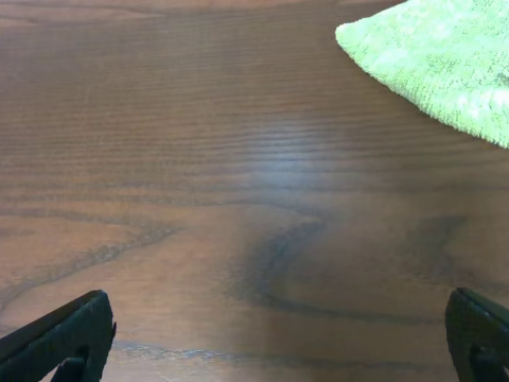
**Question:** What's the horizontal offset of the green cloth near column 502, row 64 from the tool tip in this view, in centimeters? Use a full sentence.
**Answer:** Seen from the wrist camera, the green cloth near column 502, row 64 is offset from the fingertips by 14.1cm to the right.

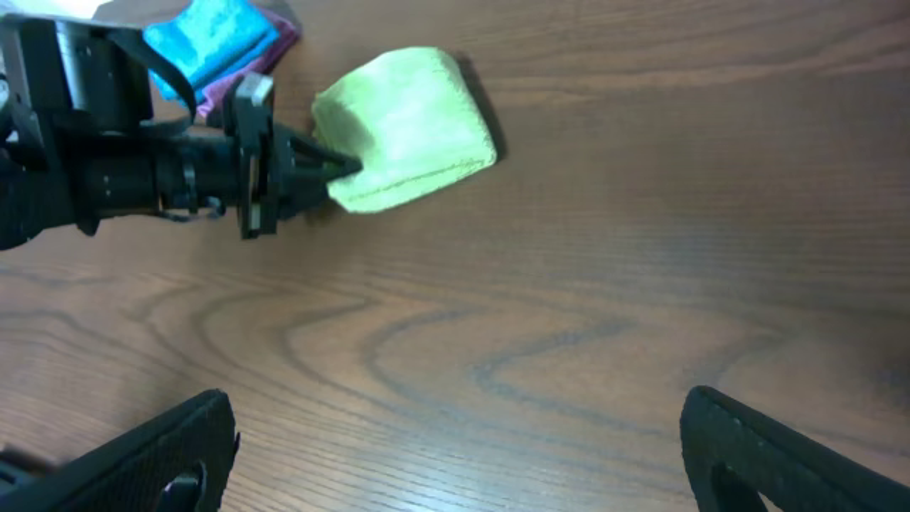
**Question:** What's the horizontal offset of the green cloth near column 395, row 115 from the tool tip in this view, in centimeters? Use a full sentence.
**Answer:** Seen from the wrist camera, the green cloth near column 395, row 115 is offset from the fingertips by 4.9cm to the left.

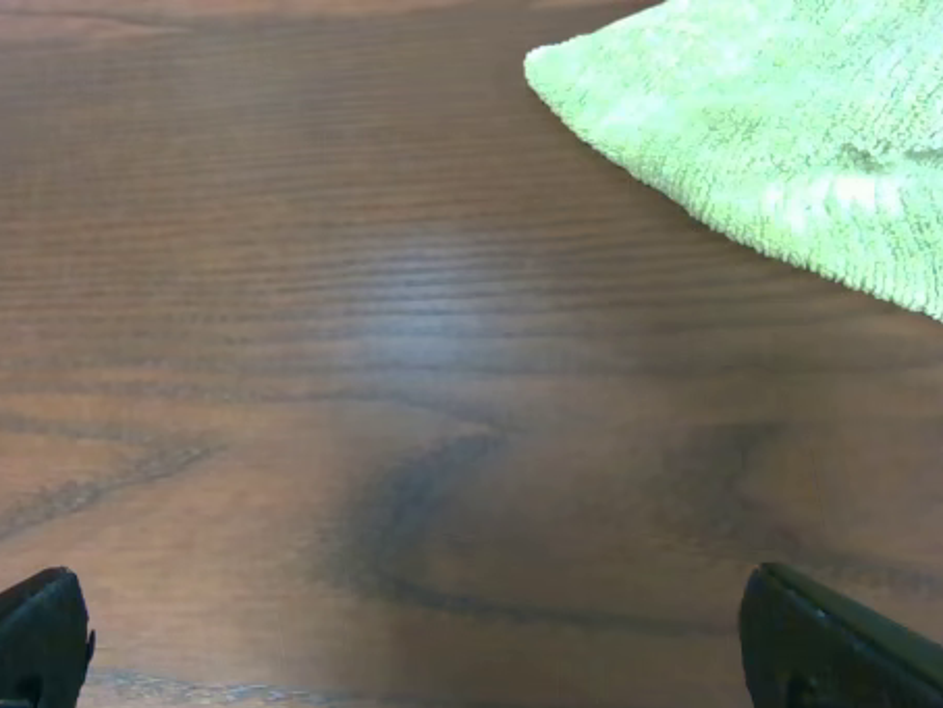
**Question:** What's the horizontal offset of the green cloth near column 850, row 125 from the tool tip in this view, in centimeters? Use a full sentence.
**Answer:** Seen from the wrist camera, the green cloth near column 850, row 125 is offset from the fingertips by 14.3cm to the right.

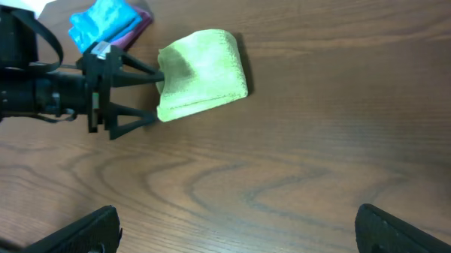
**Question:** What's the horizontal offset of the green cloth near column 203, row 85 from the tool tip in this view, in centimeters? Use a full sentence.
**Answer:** Seen from the wrist camera, the green cloth near column 203, row 85 is offset from the fingertips by 4.9cm to the left.

